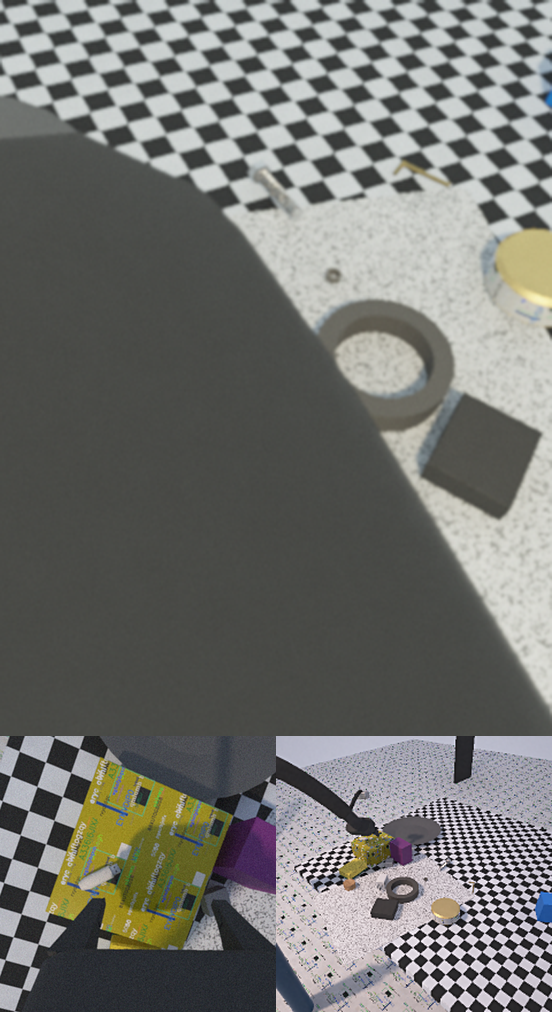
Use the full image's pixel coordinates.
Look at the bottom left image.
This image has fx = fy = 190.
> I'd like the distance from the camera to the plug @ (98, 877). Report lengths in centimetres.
15.4 centimetres
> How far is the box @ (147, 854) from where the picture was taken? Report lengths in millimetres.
164 millimetres
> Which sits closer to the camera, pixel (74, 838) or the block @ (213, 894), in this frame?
pixel (74, 838)
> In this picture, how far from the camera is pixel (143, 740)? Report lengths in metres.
0.212 metres
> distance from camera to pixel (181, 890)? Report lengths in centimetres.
16.9 centimetres
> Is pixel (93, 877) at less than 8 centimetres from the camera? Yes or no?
no
